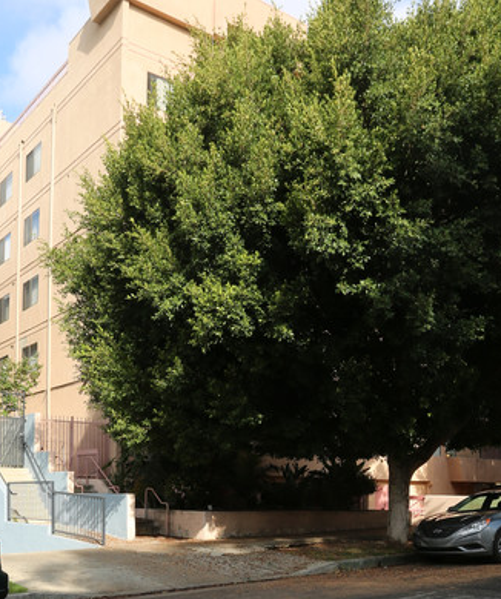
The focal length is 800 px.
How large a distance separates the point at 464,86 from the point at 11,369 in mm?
20067

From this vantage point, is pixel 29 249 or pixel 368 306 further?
pixel 29 249

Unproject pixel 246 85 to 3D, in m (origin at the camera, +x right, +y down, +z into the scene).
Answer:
(-0.07, -3.96, 15.14)

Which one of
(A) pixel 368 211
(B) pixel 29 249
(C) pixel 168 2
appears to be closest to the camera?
(A) pixel 368 211

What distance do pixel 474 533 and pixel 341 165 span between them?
24.9 ft

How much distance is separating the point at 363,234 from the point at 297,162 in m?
1.55

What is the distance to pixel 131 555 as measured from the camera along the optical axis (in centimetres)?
1547

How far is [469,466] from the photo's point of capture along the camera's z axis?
105ft

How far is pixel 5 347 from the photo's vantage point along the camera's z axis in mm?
34910

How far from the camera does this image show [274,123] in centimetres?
1397

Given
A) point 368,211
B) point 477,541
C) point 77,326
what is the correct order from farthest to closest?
1. point 77,326
2. point 477,541
3. point 368,211

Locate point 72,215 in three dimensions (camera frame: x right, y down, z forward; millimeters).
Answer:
(-4125, -1931, 18909)

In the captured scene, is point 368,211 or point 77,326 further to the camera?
point 77,326

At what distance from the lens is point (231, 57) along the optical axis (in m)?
15.9

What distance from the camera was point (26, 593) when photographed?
1095cm

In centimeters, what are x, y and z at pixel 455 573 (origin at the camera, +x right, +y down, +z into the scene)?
(353, 471, 1341)

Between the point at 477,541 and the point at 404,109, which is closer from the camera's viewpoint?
the point at 404,109

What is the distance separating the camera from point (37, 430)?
25.0m

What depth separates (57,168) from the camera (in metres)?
30.2

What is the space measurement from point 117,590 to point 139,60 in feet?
61.0

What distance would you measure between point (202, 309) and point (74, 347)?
6154 millimetres

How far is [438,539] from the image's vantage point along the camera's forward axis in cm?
1518

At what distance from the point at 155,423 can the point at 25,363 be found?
1280cm
